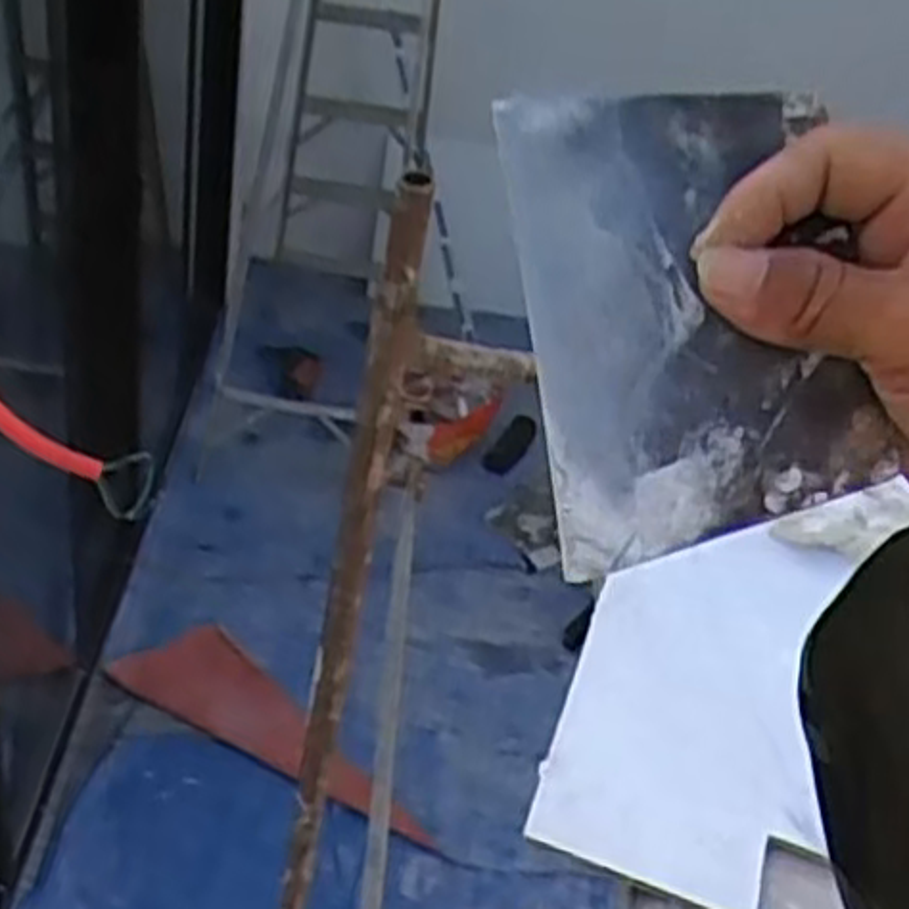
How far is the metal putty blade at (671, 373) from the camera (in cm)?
34.9
